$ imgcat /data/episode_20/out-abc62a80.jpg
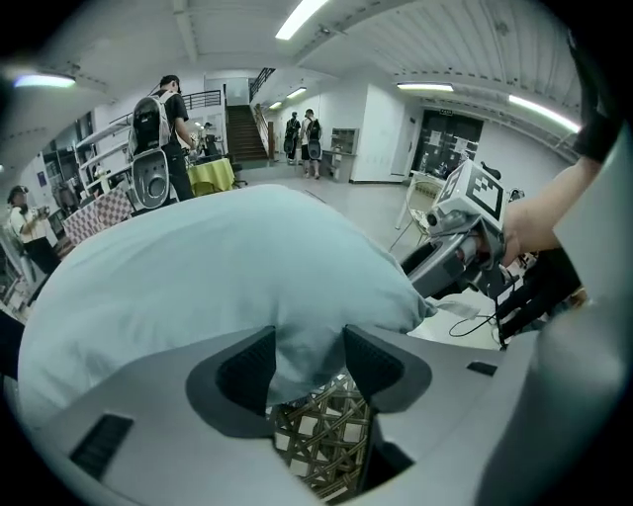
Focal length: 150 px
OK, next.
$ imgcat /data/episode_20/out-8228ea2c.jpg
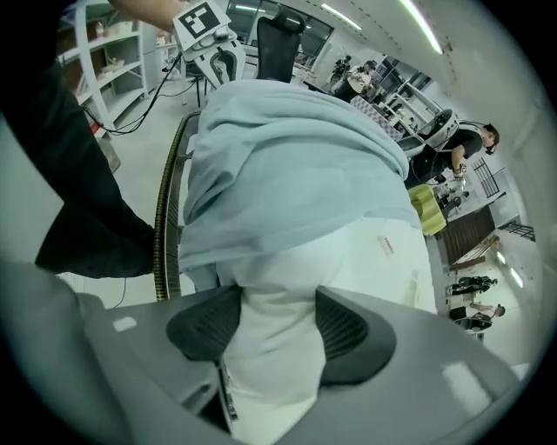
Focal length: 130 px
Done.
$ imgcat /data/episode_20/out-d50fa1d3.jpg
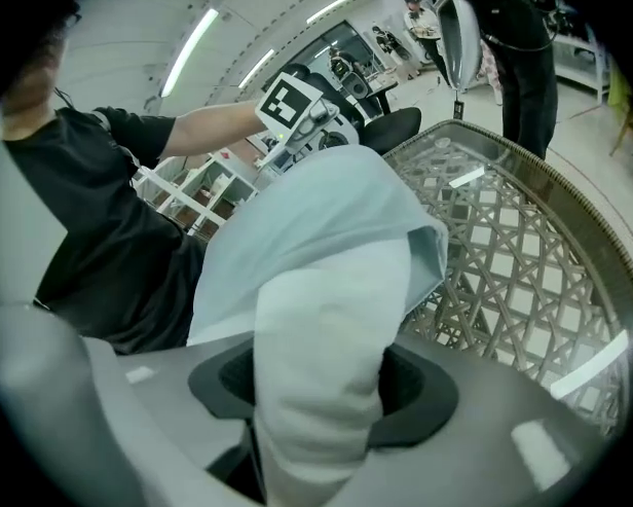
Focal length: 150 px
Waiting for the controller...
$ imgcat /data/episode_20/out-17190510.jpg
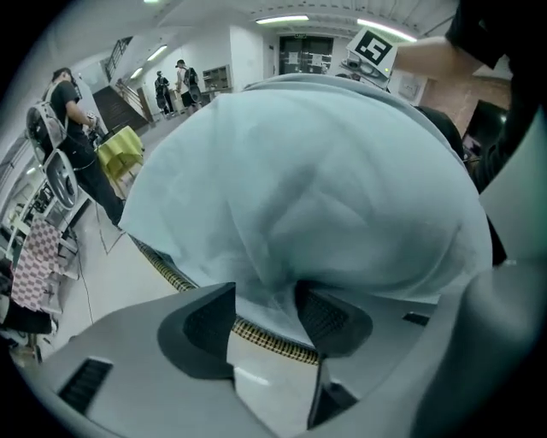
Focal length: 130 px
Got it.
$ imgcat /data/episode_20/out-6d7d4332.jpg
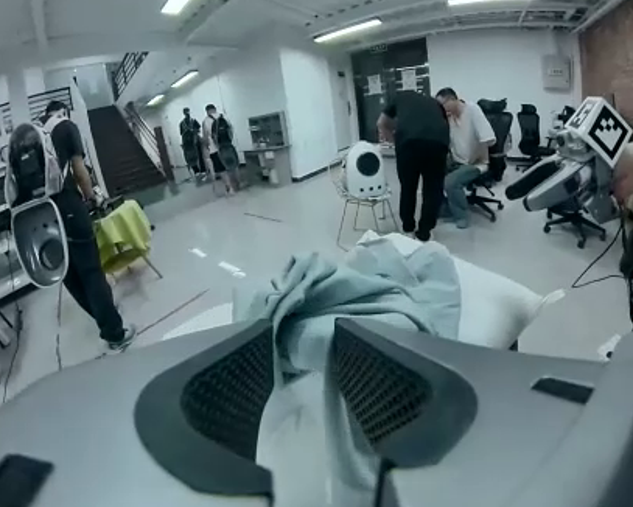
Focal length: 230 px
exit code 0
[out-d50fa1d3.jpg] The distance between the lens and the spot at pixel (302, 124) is nineteen centimetres.
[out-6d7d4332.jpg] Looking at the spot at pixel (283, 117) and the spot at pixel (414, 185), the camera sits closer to the spot at pixel (414, 185).
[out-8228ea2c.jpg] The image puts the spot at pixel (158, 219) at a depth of fifteen centimetres.
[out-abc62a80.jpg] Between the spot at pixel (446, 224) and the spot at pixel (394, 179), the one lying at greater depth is the spot at pixel (394, 179).
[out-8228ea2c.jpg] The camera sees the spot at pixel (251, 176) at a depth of ten centimetres.
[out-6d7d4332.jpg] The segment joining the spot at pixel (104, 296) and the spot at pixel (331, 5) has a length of four hundred forty-two centimetres.
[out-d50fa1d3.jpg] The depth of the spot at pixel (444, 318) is thirteen centimetres.
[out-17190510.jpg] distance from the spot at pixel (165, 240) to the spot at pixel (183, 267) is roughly six centimetres
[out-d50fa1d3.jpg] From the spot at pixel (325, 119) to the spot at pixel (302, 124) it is four centimetres.
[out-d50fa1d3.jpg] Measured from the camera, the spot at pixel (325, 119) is nineteen centimetres away.
